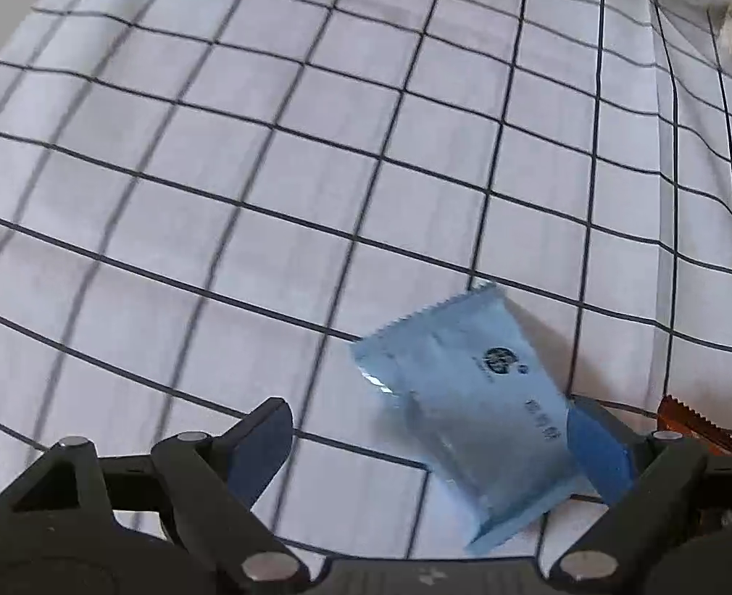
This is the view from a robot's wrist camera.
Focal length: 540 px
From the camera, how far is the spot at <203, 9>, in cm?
23.6
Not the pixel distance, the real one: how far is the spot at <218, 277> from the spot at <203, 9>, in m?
0.144
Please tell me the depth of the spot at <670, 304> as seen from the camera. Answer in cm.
21.3
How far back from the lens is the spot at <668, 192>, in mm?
231
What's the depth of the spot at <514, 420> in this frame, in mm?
174
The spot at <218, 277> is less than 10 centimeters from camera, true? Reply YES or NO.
NO
